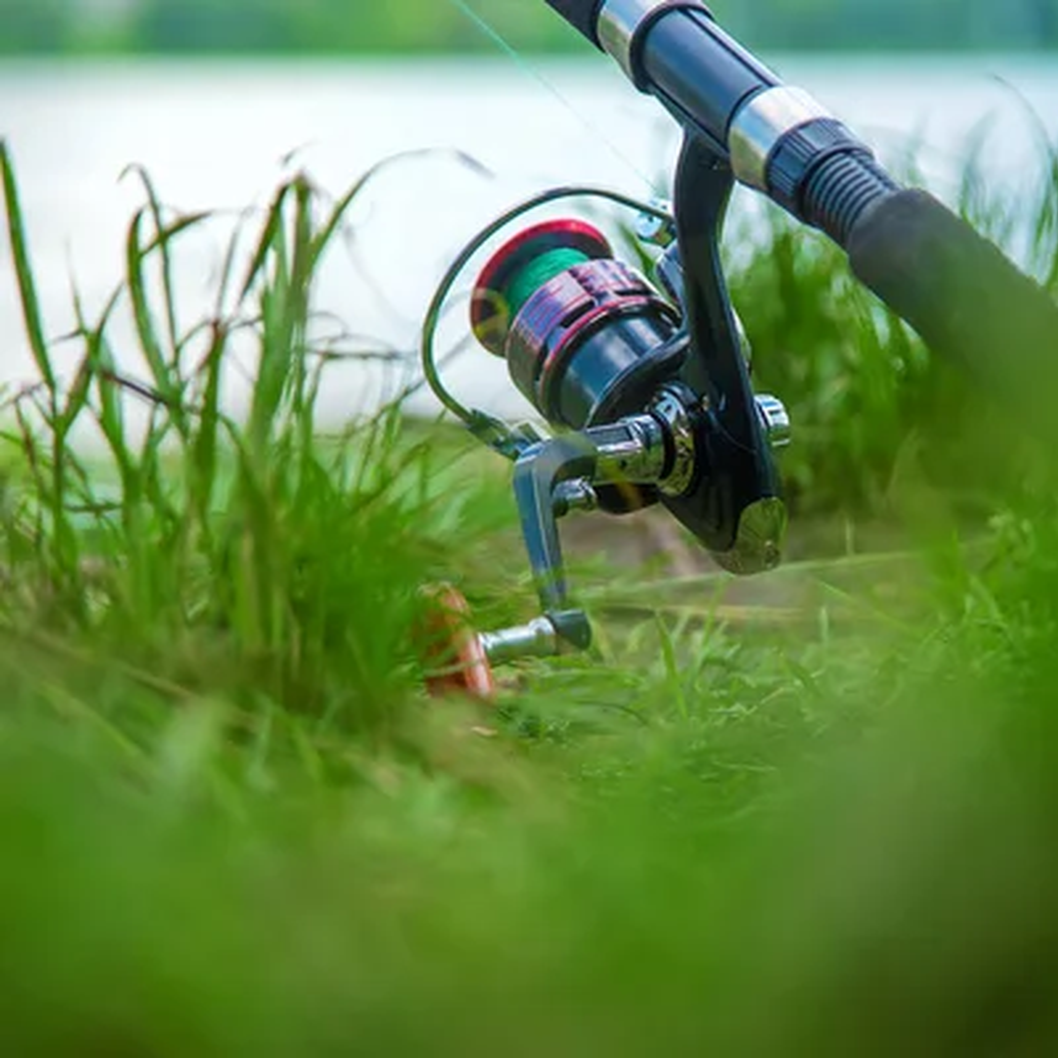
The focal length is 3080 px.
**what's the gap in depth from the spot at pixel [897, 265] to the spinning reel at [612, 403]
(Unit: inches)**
approx. 5.6 in

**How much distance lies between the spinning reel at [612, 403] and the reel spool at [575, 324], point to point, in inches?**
approx. 1.0 in

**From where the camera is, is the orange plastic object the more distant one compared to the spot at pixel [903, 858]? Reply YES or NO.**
YES

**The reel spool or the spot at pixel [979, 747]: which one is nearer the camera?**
the spot at pixel [979, 747]

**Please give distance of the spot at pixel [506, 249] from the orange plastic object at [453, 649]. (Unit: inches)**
approx. 6.1 in

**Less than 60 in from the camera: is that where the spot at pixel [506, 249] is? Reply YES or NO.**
YES

